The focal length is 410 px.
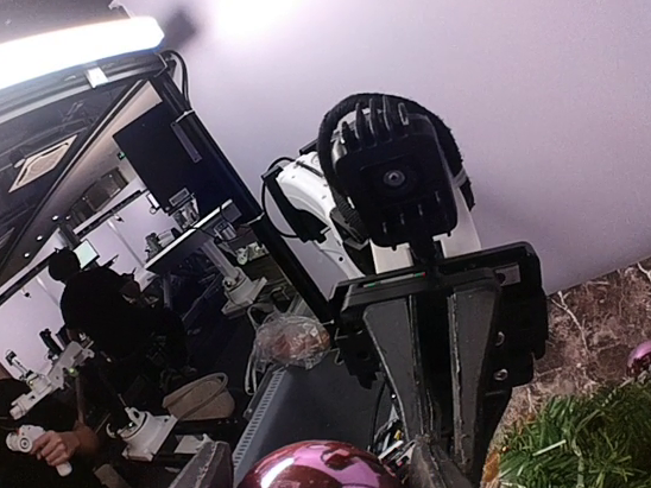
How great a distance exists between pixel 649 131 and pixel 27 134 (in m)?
5.030

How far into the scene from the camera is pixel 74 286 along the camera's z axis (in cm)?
231.0

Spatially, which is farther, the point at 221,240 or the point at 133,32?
the point at 221,240

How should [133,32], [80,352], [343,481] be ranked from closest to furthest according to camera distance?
[343,481], [133,32], [80,352]

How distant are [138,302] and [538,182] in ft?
9.147

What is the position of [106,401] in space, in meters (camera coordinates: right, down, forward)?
(-0.573, 0.410, 0.903)

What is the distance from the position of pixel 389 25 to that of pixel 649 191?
1.715 ft

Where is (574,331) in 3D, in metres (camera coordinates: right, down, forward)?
(0.402, 0.139, 0.563)

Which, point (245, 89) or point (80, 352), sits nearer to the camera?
point (245, 89)

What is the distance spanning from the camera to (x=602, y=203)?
58.8 centimetres

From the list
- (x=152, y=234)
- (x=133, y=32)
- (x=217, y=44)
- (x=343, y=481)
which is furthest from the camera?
(x=152, y=234)

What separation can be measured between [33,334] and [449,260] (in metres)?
3.485

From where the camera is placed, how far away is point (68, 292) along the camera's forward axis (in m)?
2.278

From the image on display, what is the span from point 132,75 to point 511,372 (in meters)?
0.691

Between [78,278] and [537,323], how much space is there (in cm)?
277.1

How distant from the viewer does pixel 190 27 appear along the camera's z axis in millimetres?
654

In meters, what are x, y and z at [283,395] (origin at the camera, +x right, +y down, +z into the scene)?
(-0.096, 0.347, 0.885)

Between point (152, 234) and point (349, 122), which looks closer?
point (349, 122)

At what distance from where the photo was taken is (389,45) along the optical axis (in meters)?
0.584

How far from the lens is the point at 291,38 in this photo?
61.9cm

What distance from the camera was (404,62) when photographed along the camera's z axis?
1.936ft

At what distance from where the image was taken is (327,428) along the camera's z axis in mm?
712

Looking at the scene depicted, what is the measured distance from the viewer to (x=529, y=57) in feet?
1.724
